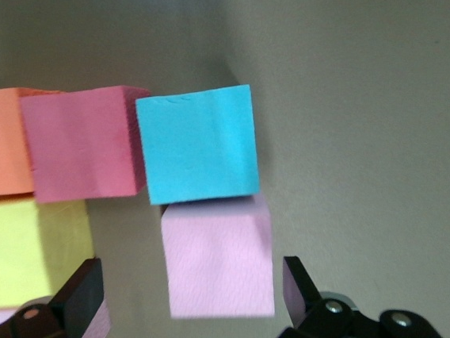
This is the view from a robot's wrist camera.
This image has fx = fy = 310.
The alignment correction needed for the pale pink block @ <217, 240> in the tool frame is 1.3 cm right and 1.2 cm up.
The horizontal and vertical correction to target the blue block @ <198, 139> is 0.3 cm right and 6.5 cm up.
